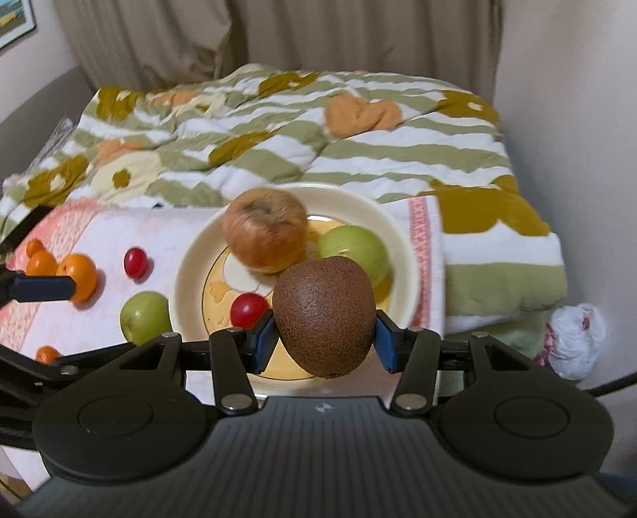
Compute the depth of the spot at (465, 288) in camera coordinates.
approximately 37.5 cm

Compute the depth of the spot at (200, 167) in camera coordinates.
approximately 72.4 cm

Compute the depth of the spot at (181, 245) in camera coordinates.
approximately 30.3 cm

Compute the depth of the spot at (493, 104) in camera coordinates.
approximately 98.1 cm

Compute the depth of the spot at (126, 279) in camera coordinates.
approximately 27.9 cm

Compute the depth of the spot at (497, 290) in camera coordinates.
approximately 35.6 cm

